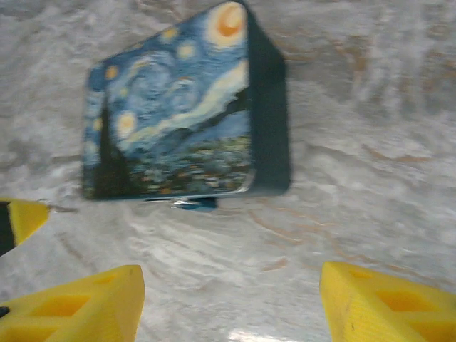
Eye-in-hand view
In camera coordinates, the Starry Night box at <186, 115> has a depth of 7.5 in.
